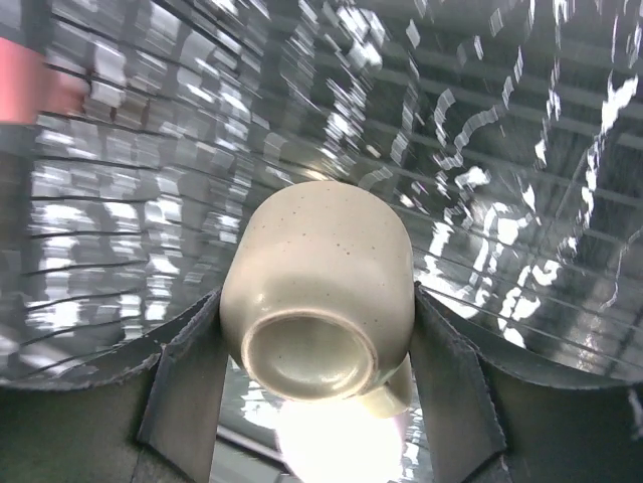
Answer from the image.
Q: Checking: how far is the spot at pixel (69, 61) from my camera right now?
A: Approximately 0.392 meters
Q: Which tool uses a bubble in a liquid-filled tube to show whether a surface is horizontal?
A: A spirit level uses a bubble to show whether a surface is horizontal.
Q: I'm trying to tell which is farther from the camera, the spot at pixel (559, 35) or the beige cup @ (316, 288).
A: The spot at pixel (559, 35)
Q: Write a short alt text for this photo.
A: A robot gripper holds an upside-down beige cup above a dark wire rack.
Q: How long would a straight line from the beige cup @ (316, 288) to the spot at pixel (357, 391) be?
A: Approximately 0.037 meters
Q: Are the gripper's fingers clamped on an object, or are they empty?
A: The gripper is closed around an object, with a black finger on each side of it.
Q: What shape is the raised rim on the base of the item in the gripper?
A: The raised rim is round, like a ring.
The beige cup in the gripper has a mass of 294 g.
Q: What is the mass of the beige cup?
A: The beige cup has a mass of 294 g.
